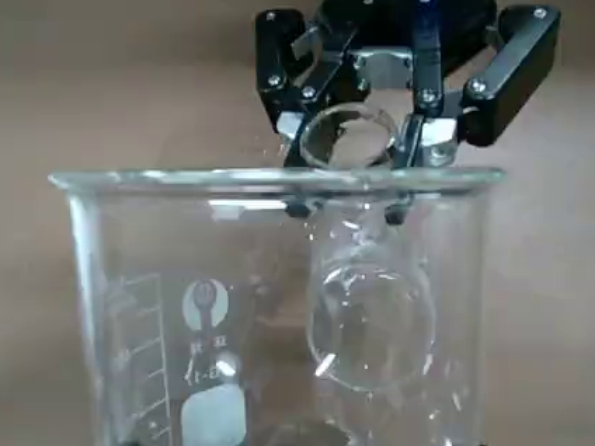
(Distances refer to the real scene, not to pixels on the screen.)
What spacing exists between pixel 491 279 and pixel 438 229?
0.191 metres

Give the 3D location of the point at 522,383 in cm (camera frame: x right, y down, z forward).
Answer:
(16.2, 11.5, 37.2)

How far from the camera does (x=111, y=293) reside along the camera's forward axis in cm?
17.8

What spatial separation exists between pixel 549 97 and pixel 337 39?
1.207ft

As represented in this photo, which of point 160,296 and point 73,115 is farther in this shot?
point 73,115

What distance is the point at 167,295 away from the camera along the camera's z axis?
194 millimetres

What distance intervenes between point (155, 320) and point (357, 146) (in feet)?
0.383

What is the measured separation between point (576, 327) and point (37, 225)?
1.470 feet

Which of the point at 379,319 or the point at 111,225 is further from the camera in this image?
the point at 379,319

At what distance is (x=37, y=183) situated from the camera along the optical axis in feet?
1.665

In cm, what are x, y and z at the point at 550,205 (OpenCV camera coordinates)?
(22.1, -1.5, 46.4)

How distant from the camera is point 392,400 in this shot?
0.237 m

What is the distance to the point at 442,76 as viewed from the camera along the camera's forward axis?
25.2cm

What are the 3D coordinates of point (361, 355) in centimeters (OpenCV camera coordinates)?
(2.9, 6.0, 23.9)

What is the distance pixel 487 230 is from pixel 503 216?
0.022 m

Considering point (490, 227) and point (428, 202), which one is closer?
point (428, 202)

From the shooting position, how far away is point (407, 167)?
0.213m

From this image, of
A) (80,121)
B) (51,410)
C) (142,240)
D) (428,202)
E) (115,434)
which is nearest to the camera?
(115,434)

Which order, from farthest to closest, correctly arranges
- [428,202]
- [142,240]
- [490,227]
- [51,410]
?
1. [490,227]
2. [51,410]
3. [428,202]
4. [142,240]

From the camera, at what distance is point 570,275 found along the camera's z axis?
422 mm

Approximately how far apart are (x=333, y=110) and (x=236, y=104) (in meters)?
0.334

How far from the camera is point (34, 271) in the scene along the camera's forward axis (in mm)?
451

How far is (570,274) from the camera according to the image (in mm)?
422
